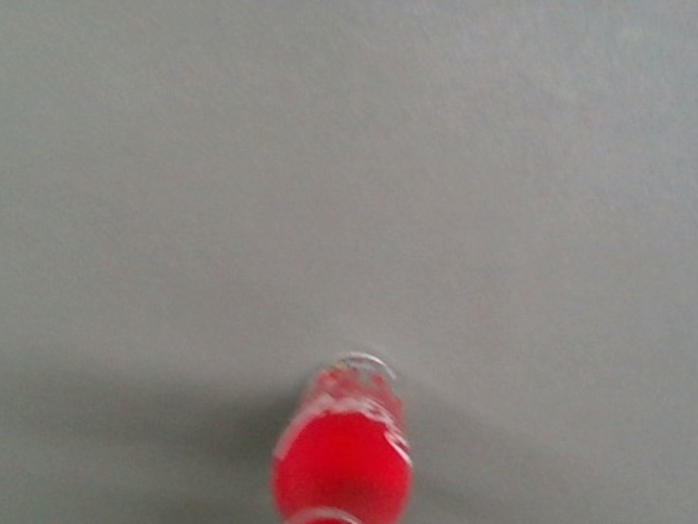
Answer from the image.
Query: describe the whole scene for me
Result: The view is mostly a plain grey surface with soft, uneven lighting. A glossy red bottle-like object with a clear section at its far end is partly cut off by the bottom edge, with faint shadows beside it. The image is a bit blurry and nothing else is visible.
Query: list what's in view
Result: A shiny red bottle-like object on a plain grey surface.
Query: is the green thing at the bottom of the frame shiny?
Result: It's shiny, but it's red, not green.
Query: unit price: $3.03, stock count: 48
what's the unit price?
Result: The unit price is $3.03.
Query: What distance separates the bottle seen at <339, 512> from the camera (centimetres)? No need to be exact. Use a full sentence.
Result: Measured from the camera, the bottle seen at <339, 512> is 17 centimetres away.
